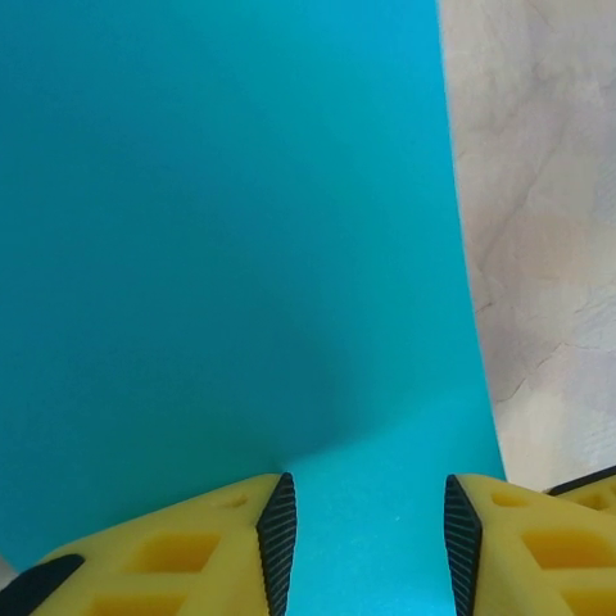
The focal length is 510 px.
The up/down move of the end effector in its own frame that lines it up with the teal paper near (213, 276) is 3.8 centimetres up.
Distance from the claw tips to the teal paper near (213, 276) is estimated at 5.0 centimetres.
